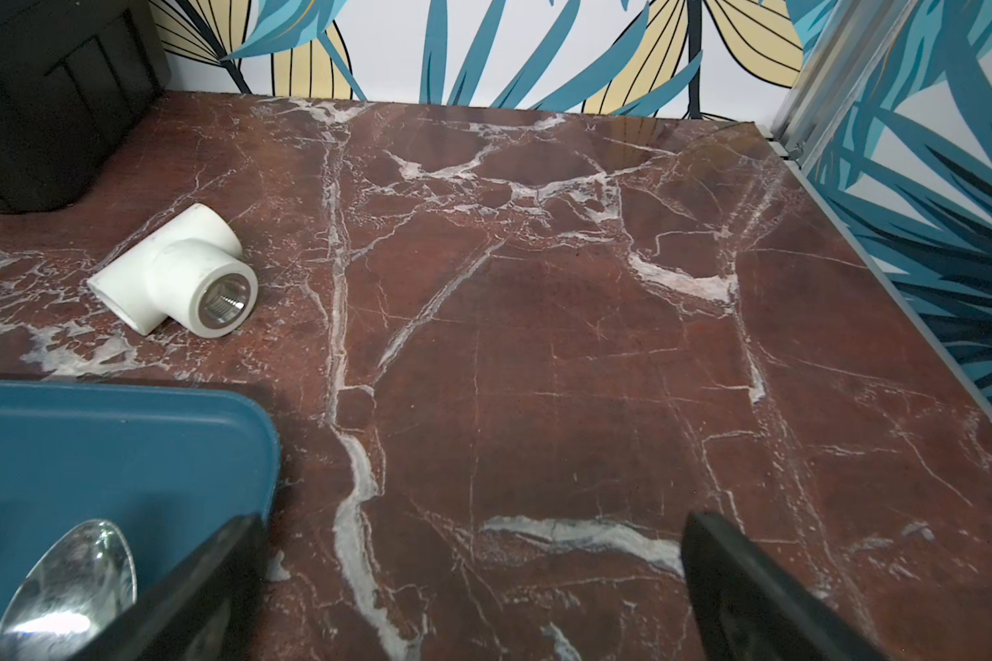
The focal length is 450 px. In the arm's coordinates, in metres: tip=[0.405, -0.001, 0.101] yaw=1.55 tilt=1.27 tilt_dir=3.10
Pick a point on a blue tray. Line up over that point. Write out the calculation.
Blue tray: at (30, 459)
Where the gripper would land: (460, 628)
Offset right in the image ~ -0.174 m
Offset up in the image ~ 0.048 m
Image right, in the arm's axes = (cos(yaw), sin(yaw)) = (cos(1.55), sin(1.55)) = (0.021, 1.000)
Image up, in the arm's axes = (-sin(yaw), cos(yaw)) = (-1.000, 0.021)
Move = offset right * image right + offset up * image up = -0.174 * (0.021, 1.000) + 0.048 * (-1.000, 0.021) = (-0.052, -0.173) m
New position = tip + move = (0.405, -0.001) + (-0.052, -0.173) = (0.353, -0.174) m
Length of the move = sqrt((-0.052)**2 + (-0.173)**2) = 0.181 m
Lined up already (within 0.02 m)? 0.181 >= 0.02, so no
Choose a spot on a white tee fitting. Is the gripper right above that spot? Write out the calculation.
White tee fitting: at (179, 277)
Where the gripper would land: (460, 628)
Offset right in the image ~ -0.132 m
Offset up in the image ~ 0.113 m
Image right, in the arm's axes = (cos(yaw), sin(yaw)) = (cos(1.55), sin(1.55)) = (0.021, 1.000)
Image up, in the arm's axes = (-sin(yaw), cos(yaw)) = (-1.000, 0.021)
Move = offset right * image right + offset up * image up = -0.132 * (0.021, 1.000) + 0.113 * (-1.000, 0.021) = (-0.116, -0.130) m
New position = tip + move = (0.405, -0.001) + (-0.116, -0.130) = (0.289, -0.131) m
Length of the move = sqrt((-0.116)**2 + (-0.130)**2) = 0.174 m
Lined up (within 0.02 m)? 0.174 >= 0.02, so no
